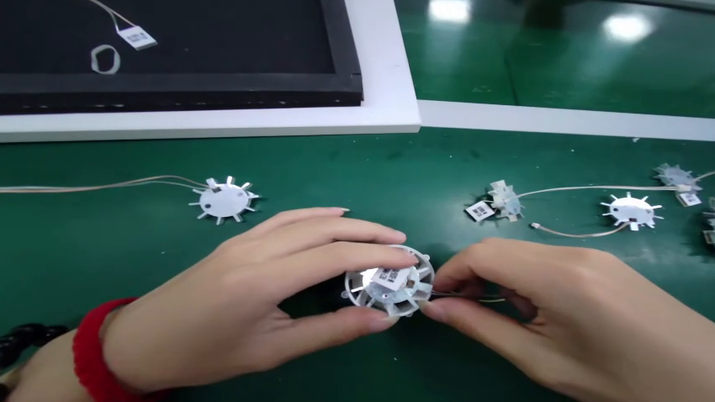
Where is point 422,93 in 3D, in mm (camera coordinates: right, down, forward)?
(495, -1079, 1912)

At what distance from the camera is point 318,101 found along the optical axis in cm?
20.2

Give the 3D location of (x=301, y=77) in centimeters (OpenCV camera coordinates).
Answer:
(-3.7, -11.4, 19.0)

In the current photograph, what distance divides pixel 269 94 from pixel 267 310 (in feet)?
0.59

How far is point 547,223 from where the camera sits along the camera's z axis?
0.19 meters

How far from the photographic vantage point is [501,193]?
180 mm

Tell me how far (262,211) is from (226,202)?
0.02 metres

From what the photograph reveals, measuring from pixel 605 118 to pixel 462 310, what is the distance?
295 mm

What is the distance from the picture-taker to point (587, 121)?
0.739 ft

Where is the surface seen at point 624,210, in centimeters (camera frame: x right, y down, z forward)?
(21.7, 1.1, 17.8)

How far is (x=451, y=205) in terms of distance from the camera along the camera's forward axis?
0.20 metres

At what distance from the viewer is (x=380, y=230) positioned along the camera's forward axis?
14.4 centimetres

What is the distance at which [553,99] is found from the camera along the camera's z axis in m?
0.91

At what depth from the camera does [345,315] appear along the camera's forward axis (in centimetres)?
12.3

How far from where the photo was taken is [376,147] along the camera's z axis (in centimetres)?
21.8

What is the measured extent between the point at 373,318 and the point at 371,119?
181mm
